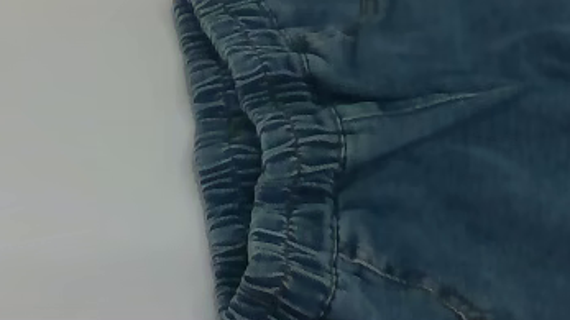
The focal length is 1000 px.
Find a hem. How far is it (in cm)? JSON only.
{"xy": [268, 145], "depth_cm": 51.8}
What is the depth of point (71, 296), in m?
0.498
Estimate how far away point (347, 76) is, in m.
0.555
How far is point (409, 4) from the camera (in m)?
0.600
